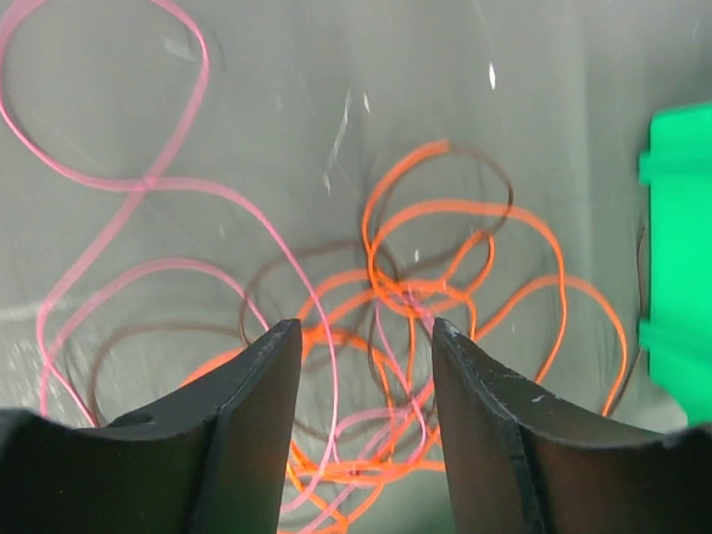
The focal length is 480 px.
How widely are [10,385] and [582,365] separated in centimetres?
27.1

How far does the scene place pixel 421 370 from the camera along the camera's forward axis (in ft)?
0.766

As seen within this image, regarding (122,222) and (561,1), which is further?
(561,1)

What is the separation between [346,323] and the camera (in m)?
0.221

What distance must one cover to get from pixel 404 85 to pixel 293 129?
0.053 meters

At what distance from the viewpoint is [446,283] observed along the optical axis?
9.03 inches

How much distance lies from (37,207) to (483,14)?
0.672ft

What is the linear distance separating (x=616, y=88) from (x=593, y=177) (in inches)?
1.78

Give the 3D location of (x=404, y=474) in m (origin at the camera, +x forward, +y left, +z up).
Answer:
(0.240, -0.025, -0.106)

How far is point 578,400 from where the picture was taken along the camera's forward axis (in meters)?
0.259

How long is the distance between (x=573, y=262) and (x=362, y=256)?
0.113 m

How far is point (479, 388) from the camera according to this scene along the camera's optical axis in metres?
0.089

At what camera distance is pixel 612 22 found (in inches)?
9.04

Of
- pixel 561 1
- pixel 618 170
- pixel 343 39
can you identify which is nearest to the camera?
pixel 343 39

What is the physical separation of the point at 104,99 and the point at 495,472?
0.188 m

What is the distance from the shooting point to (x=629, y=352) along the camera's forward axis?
0.263 metres

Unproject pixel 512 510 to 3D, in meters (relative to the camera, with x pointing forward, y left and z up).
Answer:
(0.065, -0.022, -0.034)

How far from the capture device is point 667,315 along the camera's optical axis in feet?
0.812

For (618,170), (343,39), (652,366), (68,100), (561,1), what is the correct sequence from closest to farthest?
(68,100)
(343,39)
(561,1)
(618,170)
(652,366)

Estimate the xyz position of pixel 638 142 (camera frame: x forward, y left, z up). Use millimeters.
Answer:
(243, -146, 65)

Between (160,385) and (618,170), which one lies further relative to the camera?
(618,170)

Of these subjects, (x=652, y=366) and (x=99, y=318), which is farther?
(x=652, y=366)

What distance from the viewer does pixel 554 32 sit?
223mm
